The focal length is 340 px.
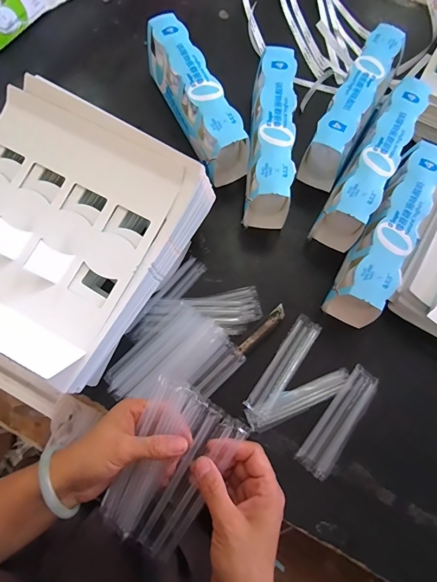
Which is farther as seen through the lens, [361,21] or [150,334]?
[361,21]

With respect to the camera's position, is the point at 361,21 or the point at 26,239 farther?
the point at 361,21

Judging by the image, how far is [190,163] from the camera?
1.347 feet

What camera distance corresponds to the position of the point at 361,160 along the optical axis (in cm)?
48.5

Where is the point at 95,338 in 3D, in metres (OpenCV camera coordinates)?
(-0.146, 0.056, 0.404)

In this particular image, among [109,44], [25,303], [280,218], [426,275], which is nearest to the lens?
[25,303]

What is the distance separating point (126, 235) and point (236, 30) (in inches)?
21.26

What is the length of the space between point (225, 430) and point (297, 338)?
0.748ft

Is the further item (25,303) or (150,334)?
(150,334)

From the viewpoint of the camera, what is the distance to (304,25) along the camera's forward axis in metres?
0.686

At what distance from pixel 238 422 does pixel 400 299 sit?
32.0cm

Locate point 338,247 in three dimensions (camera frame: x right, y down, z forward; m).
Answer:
(0.190, -0.069, 0.544)

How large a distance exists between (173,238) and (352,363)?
308mm

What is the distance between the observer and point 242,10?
0.695 meters

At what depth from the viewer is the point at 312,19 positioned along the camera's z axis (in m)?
0.687

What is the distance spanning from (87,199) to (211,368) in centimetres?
28.2

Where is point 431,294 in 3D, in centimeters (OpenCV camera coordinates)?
(29.2, 0.5, 47.0)

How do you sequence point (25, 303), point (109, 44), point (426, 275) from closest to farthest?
point (25, 303)
point (426, 275)
point (109, 44)

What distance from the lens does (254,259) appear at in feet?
1.818

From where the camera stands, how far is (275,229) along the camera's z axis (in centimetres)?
55.9

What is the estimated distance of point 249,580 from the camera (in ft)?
0.829

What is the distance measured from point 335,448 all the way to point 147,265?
347 mm

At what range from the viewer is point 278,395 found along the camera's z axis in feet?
1.549
